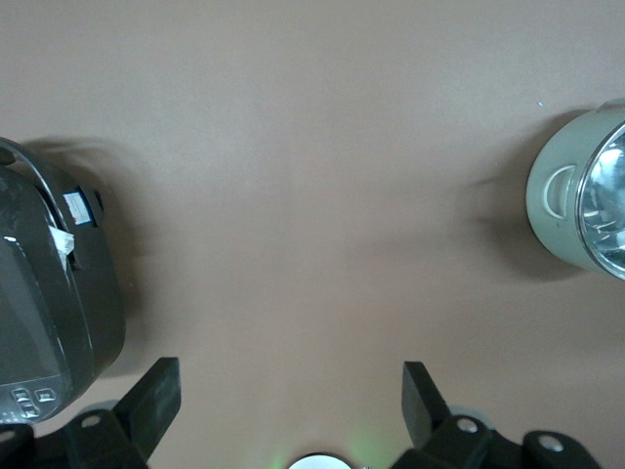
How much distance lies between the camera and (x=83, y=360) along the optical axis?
0.501 meters

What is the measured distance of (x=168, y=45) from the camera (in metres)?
0.564

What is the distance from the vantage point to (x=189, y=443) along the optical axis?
0.717 m

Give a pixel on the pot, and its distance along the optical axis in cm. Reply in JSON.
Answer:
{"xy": [576, 195], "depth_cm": 47.8}

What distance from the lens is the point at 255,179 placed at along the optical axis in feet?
1.992

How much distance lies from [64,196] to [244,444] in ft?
1.759

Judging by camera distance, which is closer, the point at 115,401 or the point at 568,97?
the point at 568,97

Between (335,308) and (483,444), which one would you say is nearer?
(483,444)

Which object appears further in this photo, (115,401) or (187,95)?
(115,401)

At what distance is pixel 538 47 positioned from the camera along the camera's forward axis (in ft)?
1.856

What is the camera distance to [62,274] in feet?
1.551

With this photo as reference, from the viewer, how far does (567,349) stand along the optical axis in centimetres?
67.6

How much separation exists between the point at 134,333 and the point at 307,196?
391 mm

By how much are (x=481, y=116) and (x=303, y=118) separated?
279 mm

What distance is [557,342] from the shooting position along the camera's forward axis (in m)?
0.673

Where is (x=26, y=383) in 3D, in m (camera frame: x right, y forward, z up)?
(-0.365, 0.474, -0.183)

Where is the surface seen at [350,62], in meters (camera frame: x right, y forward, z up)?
(0.052, 0.569, 0.267)
